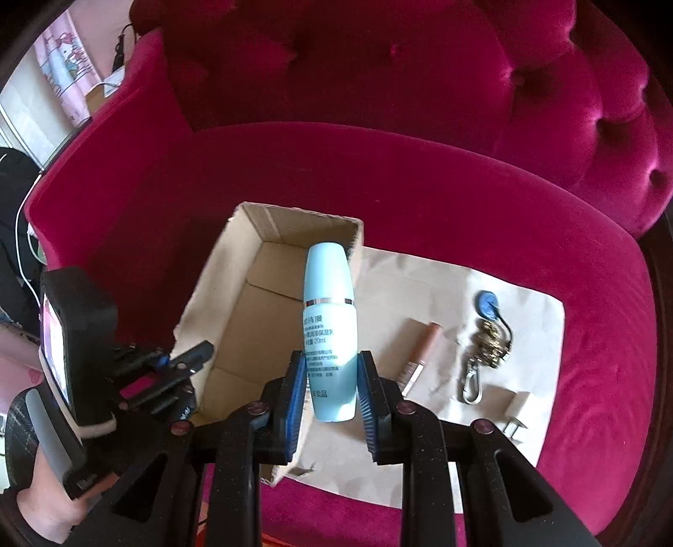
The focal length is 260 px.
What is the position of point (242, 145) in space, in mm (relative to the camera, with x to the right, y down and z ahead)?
(-143, -229, 340)

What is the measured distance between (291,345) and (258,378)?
0.158 feet

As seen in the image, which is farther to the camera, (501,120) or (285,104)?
(285,104)

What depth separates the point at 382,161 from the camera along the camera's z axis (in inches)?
11.97

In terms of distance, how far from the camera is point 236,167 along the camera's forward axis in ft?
1.065

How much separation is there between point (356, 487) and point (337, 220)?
250 millimetres

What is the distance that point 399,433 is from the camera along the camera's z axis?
7.0 centimetres

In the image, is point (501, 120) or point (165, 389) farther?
point (501, 120)

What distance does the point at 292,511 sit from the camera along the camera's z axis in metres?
0.194

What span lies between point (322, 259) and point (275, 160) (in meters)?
0.264

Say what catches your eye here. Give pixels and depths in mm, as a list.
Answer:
- brown lipstick tube (424, 341): 228 mm
- pale blue lotion bottle (330, 333): 116 mm
- blue tag (486, 304): 235 mm
- white plug (517, 410): 189 mm

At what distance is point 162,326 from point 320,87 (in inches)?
16.32

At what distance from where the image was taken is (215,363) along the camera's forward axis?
0.792 ft

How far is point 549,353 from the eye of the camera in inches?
8.46

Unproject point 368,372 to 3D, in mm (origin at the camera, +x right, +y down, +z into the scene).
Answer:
(14, 32, 99)

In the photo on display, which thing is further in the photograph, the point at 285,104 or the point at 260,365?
the point at 285,104

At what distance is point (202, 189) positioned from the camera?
1.044 feet

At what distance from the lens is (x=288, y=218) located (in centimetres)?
22.7
